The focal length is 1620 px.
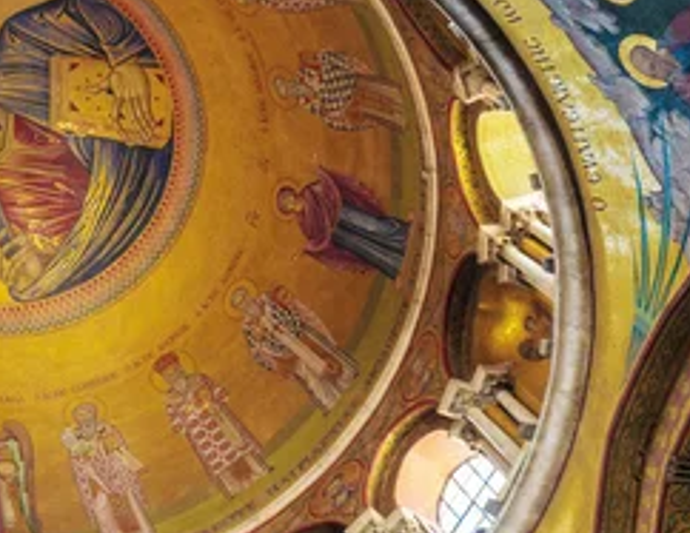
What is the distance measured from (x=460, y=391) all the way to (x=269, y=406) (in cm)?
279

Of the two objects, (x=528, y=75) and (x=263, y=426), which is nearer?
(x=528, y=75)

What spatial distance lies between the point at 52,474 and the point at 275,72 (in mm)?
4947

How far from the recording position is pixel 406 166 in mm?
16421

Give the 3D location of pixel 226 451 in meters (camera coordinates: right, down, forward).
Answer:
(-1.25, 1.97, 17.15)

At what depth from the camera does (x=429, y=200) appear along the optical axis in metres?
16.2

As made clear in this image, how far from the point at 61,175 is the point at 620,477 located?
7.96m

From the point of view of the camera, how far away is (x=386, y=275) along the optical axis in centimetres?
1666

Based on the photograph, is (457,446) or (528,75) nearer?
(528,75)

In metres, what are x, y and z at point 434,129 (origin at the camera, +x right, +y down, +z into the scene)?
(0.85, -1.31, 15.89)

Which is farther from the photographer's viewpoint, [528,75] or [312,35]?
[312,35]

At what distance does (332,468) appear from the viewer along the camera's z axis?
53.5 feet

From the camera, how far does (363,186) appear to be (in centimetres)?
1693

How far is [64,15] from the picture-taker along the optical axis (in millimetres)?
17447

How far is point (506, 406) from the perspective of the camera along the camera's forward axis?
1472cm

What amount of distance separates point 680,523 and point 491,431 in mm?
2661

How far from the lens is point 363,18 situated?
16.1m

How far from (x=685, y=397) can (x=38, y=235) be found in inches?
338

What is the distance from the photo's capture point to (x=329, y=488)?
1620cm

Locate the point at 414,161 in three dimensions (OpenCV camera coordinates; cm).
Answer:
(68, -104, 1632)

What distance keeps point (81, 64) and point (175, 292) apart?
108 inches
